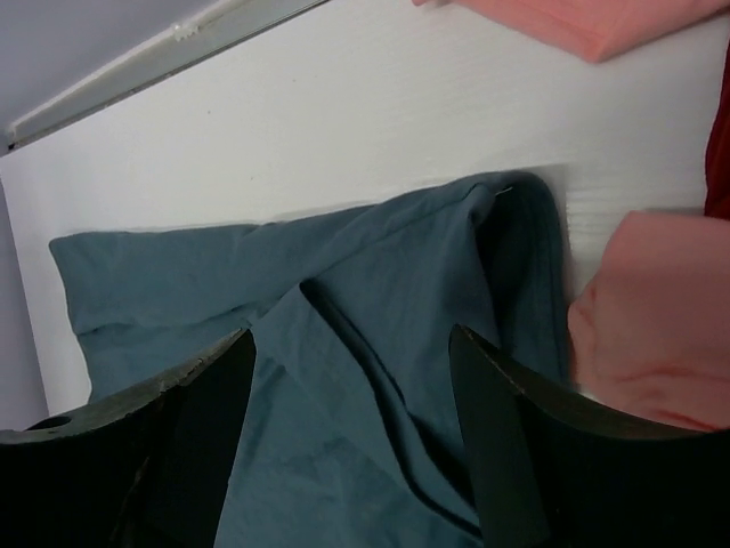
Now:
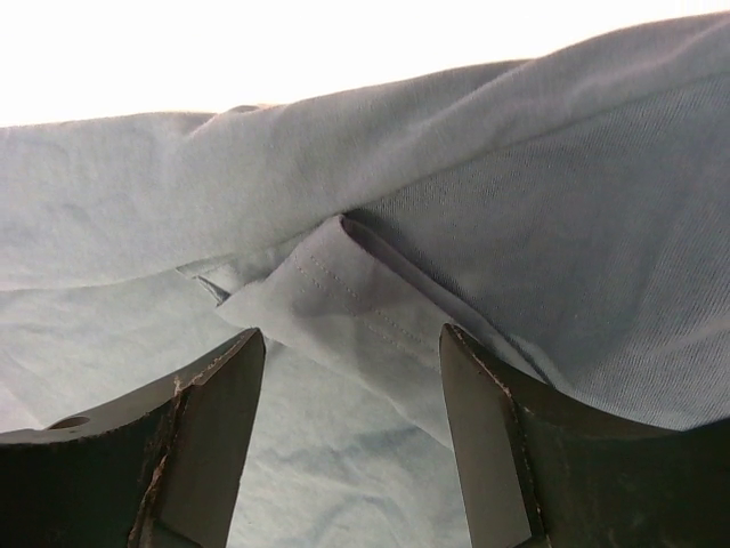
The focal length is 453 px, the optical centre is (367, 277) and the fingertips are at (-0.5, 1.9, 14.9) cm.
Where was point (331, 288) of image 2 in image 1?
[290, 322]
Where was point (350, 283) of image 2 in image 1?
[299, 319]
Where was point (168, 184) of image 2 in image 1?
[233, 262]
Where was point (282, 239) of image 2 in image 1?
[279, 294]
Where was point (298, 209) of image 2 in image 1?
[285, 277]
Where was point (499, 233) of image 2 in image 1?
[372, 295]
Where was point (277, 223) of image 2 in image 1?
[276, 284]
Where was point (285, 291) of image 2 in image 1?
[272, 324]
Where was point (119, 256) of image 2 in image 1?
[206, 303]
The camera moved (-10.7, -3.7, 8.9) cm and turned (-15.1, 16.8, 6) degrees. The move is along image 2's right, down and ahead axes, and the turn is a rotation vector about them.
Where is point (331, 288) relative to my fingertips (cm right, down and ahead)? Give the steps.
In image 1: (290, 322)
Lens distortion: small
Corrected for the turn = (290, 322) rotated by (15.1, -16.8, -6) degrees = (139, 216)
Parallax in x = 139 − 331 = -192 px
Pixels from centre = 139 − 367 = -228 px
Depth = (focal length × move right − pixels from centre × move ahead) ÷ parallax = (453 × (-10.7) − (-228) × 8.9) ÷ (-192) = (-4847.1 − (-2029.2)) ÷ (-192) = -2817.9 ÷ (-192) = 14.7 cm
Right of the camera = (x − centre x) × depth ÷ focal length = (331 − 367) × 14.7 ÷ 453 = -1.2 cm
Down from the camera = (y − centre y) × depth ÷ focal length = (288 − 277) × 14.7 ÷ 453 = 0.4 cm
From the fingertips = (right, down, depth) − fingertips = (-1.2, 0.4, 14.7) − (-0.5, 1.9, 14.9) = (-0.7, -1.5, -0.2) cm
Is that point where the fingertips would close? maybe
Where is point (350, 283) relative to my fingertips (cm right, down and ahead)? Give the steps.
In image 1: (299, 319)
Lens distortion: small
Corrected for the turn = (299, 319) rotated by (15.1, -16.8, -6) degrees = (150, 212)
Parallax in x = 150 − 350 = -200 px
Pixels from centre = 150 − 367 = -217 px
Depth = (focal length × move right − pixels from centre × move ahead) ÷ parallax = (453 × (-10.7) − (-217) × 8.9) ÷ (-200) = (-4847.1 − (-1931.3)) ÷ (-200) = -2915.8 ÷ (-200) = 14.6 cm
Right of the camera = (x − centre x) × depth ÷ focal length = (350 − 367) × 14.6 ÷ 453 = -0.5 cm
Down from the camera = (y − centre y) × depth ÷ focal length = (283 − 277) × 14.6 ÷ 453 = 0.2 cm
From the fingertips = (right, down, depth) − fingertips = (-0.5, 0.2, 14.6) − (-0.5, 1.9, 14.9) = (0.0, -1.7, -0.3) cm
Is that point where the fingertips would close? maybe
